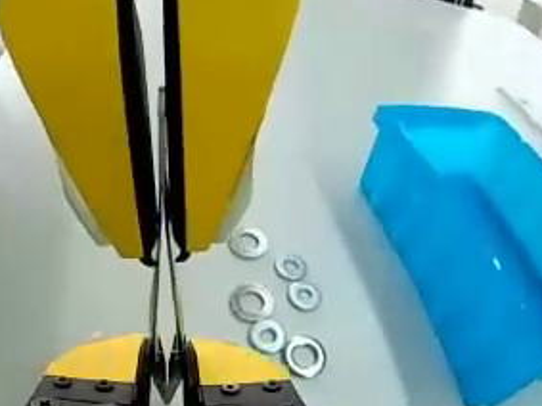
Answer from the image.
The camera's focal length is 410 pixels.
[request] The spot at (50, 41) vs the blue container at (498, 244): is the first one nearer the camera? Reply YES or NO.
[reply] YES
